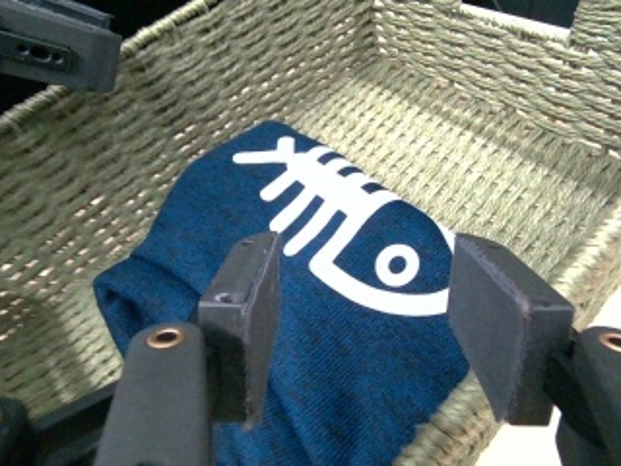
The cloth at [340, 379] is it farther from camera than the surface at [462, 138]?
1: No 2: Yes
1: No
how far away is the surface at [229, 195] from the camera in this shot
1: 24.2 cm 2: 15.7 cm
1: 24.2 cm
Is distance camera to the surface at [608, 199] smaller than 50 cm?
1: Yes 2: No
1: Yes
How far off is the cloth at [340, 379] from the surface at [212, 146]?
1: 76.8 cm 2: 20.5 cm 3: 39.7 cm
2: 20.5 cm
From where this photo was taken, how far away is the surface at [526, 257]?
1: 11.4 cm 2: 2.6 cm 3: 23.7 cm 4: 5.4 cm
3: 23.7 cm
